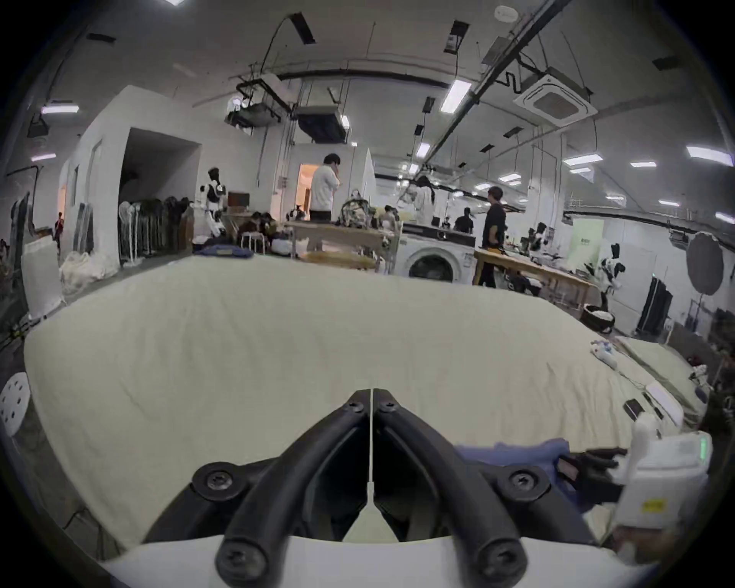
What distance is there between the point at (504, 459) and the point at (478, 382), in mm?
Approximately 178 mm.
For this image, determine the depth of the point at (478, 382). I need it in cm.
It's 36.9 cm away.
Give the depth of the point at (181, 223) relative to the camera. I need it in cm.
Estimated at 325.3 cm.
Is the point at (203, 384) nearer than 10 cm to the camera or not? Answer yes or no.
No.
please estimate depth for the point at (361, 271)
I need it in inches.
It's roughly 40.2 in from the lens.
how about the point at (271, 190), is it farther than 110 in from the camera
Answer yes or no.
Yes.
